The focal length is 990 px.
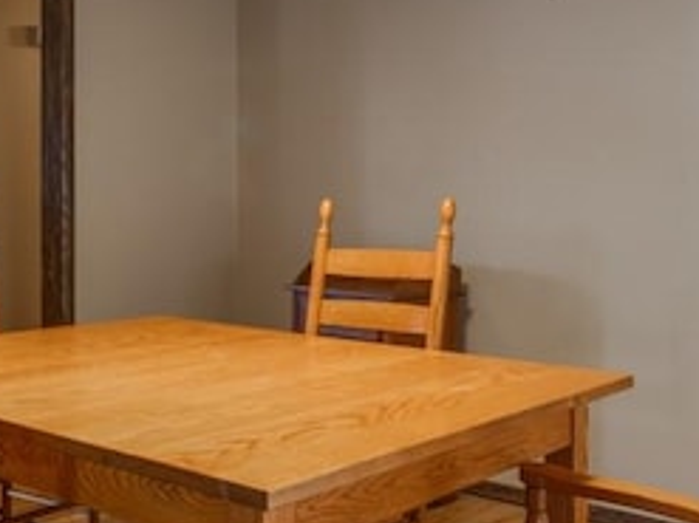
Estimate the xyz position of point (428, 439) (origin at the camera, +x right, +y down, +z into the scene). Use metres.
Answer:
(0.11, 0.25, 1.41)

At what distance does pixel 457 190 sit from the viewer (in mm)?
3841

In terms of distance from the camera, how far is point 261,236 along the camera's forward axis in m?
4.50

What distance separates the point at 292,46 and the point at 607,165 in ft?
4.99

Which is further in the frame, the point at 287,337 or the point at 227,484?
the point at 287,337

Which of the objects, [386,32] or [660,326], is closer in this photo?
[660,326]

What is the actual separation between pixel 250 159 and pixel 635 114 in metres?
1.77

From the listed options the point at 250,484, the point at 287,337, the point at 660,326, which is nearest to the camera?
the point at 250,484

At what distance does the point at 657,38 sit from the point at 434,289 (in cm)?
149

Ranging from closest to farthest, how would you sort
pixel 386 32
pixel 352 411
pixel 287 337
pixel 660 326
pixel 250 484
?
pixel 250 484, pixel 352 411, pixel 287 337, pixel 660 326, pixel 386 32

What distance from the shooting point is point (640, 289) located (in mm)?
3426

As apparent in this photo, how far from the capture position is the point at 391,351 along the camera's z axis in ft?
7.19

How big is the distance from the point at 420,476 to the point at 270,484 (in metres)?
0.38

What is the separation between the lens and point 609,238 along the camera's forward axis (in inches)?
137

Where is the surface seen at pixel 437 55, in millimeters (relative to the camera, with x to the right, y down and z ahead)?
(328, -800, 3869)

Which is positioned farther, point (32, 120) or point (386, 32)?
point (32, 120)

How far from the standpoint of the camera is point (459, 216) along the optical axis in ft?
12.6

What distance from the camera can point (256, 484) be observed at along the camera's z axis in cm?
116

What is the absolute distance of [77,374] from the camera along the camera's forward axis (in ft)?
5.99

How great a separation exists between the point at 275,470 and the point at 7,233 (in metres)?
3.77

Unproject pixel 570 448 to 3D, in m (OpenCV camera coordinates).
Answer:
(0.39, 0.33, 1.85)

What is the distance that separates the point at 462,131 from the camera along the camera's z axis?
381cm

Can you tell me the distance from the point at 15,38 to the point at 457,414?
149 inches
